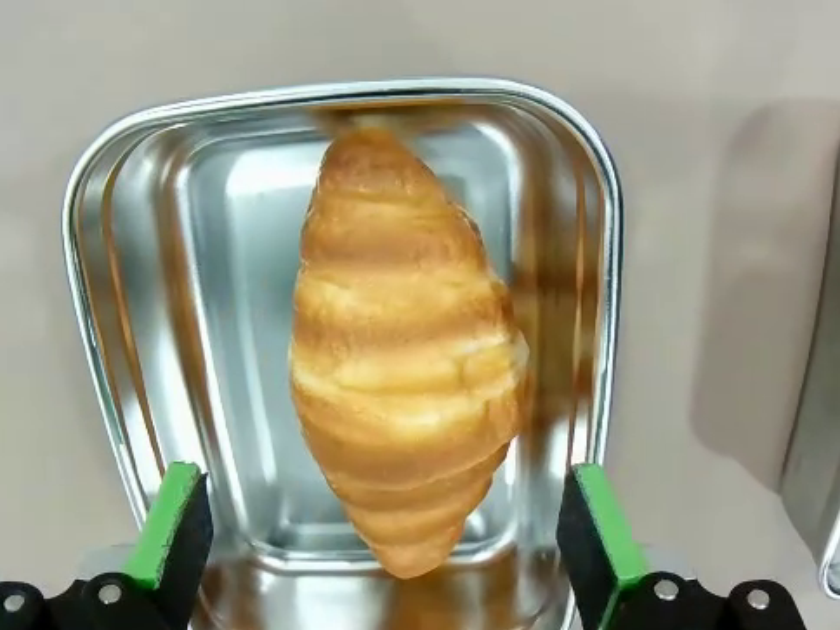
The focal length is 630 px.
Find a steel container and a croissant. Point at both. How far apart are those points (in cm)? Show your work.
Steel container: pixel (113, 271), depth ≈ 15.0 cm
Croissant: pixel (400, 342), depth ≈ 15.6 cm
Gap across the image ≈ 7.5 cm
Depth gap = 15.6 - 15.0 = 0.6 cm
Distance = √(gap across the image² + depth gap²) = √(7.5² + 0.6²) = 7.5 cm
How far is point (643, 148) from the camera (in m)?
0.18
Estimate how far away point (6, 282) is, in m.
0.20
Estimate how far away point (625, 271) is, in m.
0.19
